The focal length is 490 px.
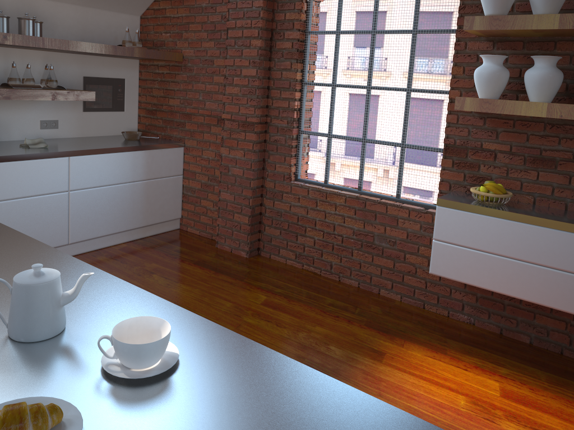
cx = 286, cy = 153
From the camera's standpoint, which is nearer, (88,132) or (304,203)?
(304,203)

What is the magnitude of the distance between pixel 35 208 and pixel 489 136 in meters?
3.23

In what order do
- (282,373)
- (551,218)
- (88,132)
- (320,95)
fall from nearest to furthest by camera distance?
1. (282,373)
2. (551,218)
3. (88,132)
4. (320,95)

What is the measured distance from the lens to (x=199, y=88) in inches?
180

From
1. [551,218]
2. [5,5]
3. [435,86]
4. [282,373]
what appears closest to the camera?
[282,373]

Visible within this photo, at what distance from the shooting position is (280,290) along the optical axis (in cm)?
359

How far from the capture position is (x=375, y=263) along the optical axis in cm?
363

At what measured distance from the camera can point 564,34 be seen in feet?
8.89

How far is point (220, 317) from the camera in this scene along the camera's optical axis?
311 centimetres

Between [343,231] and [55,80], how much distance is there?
2.56 meters

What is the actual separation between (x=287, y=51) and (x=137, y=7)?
1.83 m

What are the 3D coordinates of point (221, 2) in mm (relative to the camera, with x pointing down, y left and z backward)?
(-1327, 580, -4343)

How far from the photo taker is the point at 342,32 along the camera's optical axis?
12.3 feet

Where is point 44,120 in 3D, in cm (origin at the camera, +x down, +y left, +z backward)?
(-29, 214, -435)

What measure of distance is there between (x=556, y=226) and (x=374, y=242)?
1.32 metres

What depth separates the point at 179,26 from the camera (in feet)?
15.4

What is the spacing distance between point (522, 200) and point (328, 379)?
95.3 inches

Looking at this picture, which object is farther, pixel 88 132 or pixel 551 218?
pixel 88 132

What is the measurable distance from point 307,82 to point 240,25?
0.74m

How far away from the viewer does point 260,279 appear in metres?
3.76

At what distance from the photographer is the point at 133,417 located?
85 cm

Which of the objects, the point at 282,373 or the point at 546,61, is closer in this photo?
the point at 282,373

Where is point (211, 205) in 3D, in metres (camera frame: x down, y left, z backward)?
(0.49, 0.71, -4.61)
